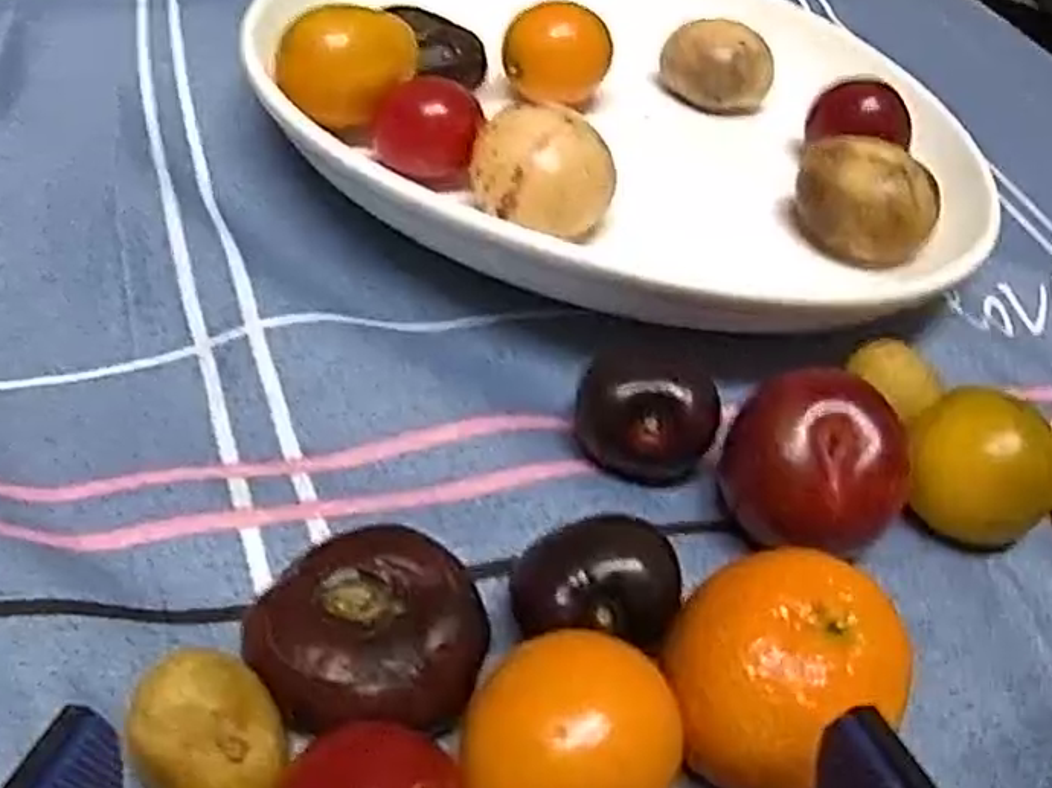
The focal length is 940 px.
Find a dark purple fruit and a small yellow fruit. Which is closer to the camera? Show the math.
Dark purple fruit: at (647, 418), depth ~ 19.5 cm
Small yellow fruit: at (206, 741), depth ~ 13.3 cm
Comparison: 13.3 < 19.5
Answer: small yellow fruit
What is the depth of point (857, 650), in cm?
14.2
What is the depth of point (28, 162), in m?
0.24
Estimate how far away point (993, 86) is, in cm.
39.0
